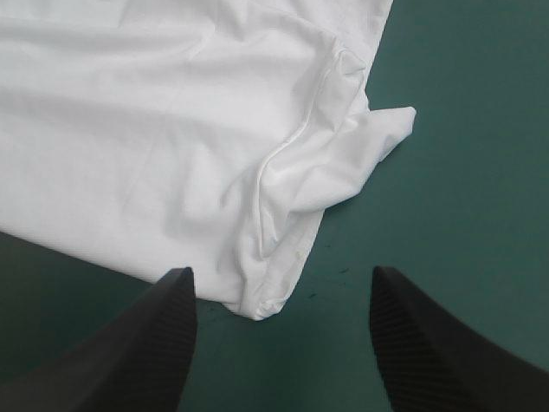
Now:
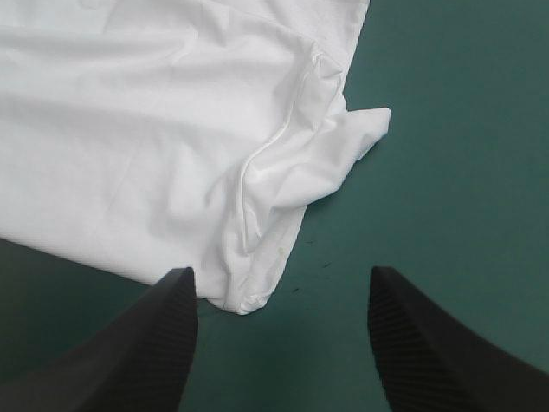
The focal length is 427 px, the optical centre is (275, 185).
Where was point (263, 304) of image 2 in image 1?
[279, 310]
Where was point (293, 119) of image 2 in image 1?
[313, 118]
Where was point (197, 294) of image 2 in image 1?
[212, 298]
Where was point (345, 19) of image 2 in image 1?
[368, 12]
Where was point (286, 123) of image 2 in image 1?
[305, 123]
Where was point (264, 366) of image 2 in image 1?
[279, 373]
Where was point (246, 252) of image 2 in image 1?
[262, 257]
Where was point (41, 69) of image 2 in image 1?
[55, 64]
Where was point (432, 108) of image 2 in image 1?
[459, 108]
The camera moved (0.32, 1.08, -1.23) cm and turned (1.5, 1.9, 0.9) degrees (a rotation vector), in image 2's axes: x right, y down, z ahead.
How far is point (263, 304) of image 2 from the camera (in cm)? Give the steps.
Same point in image 1: (279, 310)
Lens distortion: small
Corrected for the turn = (279, 310) rotated by (-1.5, -1.9, -0.9) degrees = (267, 322)
Disparity in y = 322 − 304 = 18 px
Pixels from centre = 322 − 185 = 137 px
Depth = (focal length × move down − pixels from centre × move ahead) / disparity = (427 × 1.08 − 137 × (-1.23)) / 18 = (461.16 − (-168.51)) / 18 = 629.67 / 18 = 35.0 cm
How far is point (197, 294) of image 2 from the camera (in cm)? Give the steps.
Same point in image 1: (212, 298)
Lens distortion: small
Corrected for the turn = (212, 298) rotated by (-1.5, -1.9, -0.9) degrees = (199, 312)
Disparity in y = 312 − 294 = 18 px
Pixels from centre = 312 − 185 = 127 px
Depth = (focal length × move down − pixels from centre × move ahead) / disparity = (427 × 1.08 − 127 × (-1.23)) / 18 = (461.16 − (-156.21)) / 18 = 617.37 / 18 = 34.3 cm
